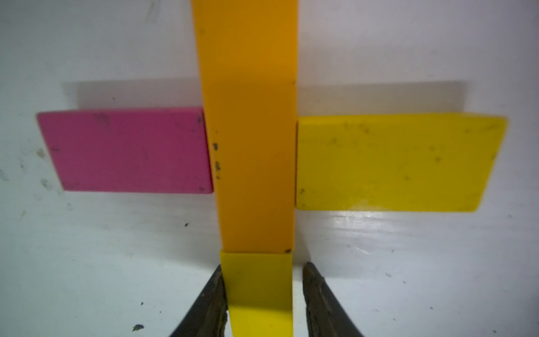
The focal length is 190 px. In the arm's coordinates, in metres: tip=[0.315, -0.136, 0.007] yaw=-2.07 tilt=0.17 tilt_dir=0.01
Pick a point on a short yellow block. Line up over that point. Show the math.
Short yellow block: pixel (257, 283)
Going straight down, the gripper lands at: (266, 273)
Gap right in the picture ≈ -0.002 m
Gap up in the picture ≈ 0.008 m, ignoring height (the point only appears below the landing spot because of the viewpoint)
Picture right, in the arm's axes = (cos(yaw), sin(yaw)) = (cos(-2.07), sin(-2.07)) = (-0.479, -0.878)
Picture up, in the arm's axes = (-sin(yaw), cos(yaw)) = (0.878, -0.479)
Move = gap right * picture right + gap up * picture up = -0.002 * (-0.479, -0.878) + 0.008 * (0.878, -0.479) = (0.008, -0.002) m
Goal = tip + move = (0.315, -0.136) + (0.008, -0.002) = (0.323, -0.138) m
Distance to move = sqrt(0.008^2 + (-0.002)^2) = 0.008 m
Lined up before the move (within 0.02 m)? 0.008 < 0.02, so yes
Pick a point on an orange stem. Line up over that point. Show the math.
Orange stem: pixel (248, 131)
Going straight down, the gripper lands at: (266, 273)
Gap right in the picture ≈ -0.004 m
Gap up in the picture ≈ 0.068 m
Picture right, in the arm's axes = (cos(yaw), sin(yaw)) = (cos(-2.07), sin(-2.07)) = (-0.479, -0.878)
Picture up, in the arm's axes = (-sin(yaw), cos(yaw)) = (0.878, -0.479)
Move = gap right * picture right + gap up * picture up = -0.004 * (-0.479, -0.878) + 0.068 * (0.878, -0.479) = (0.062, -0.029) m
Goal = tip + move = (0.315, -0.136) + (0.062, -0.029) = (0.377, -0.165) m
Distance to move = sqrt(0.062^2 + (-0.029)^2) = 0.068 m
Lined up before the move (within 0.02 m)? 0.068 >= 0.02, so no
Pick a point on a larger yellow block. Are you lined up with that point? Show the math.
Larger yellow block: pixel (396, 163)
Going straight down, the gripper lands at: (266, 273)
Gap right in the picture ≈ 0.044 m
Gap up in the picture ≈ 0.059 m
Picture right, in the arm's axes = (cos(yaw), sin(yaw)) = (cos(-2.07), sin(-2.07)) = (-0.479, -0.878)
Picture up, in the arm's axes = (-sin(yaw), cos(yaw)) = (0.878, -0.479)
Move = gap right * picture right + gap up * picture up = 0.044 * (-0.479, -0.878) + 0.059 * (0.878, -0.479) = (0.031, -0.067) m
Goal = tip + move = (0.315, -0.136) + (0.031, -0.067) = (0.346, -0.203) m
Distance to move = sqrt(0.031^2 + (-0.067)^2) = 0.074 m
Lined up (within 0.02 m)? 0.074 >= 0.02, so no
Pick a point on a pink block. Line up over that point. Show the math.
Pink block: pixel (125, 150)
Going straight down, the gripper lands at: (266, 273)
Gap right in the picture ≈ -0.047 m
Gap up in the picture ≈ 0.062 m
Picture right, in the arm's axes = (cos(yaw), sin(yaw)) = (cos(-2.07), sin(-2.07)) = (-0.479, -0.878)
Picture up, in the arm's axes = (-sin(yaw), cos(yaw)) = (0.878, -0.479)
Move = gap right * picture right + gap up * picture up = -0.047 * (-0.479, -0.878) + 0.062 * (0.878, -0.479) = (0.077, 0.012) m
Goal = tip + move = (0.315, -0.136) + (0.077, 0.012) = (0.392, -0.124) m
Distance to move = sqrt(0.077^2 + 0.012^2) = 0.078 m
Lined up before the move (within 0.02 m)? 0.078 >= 0.02, so no
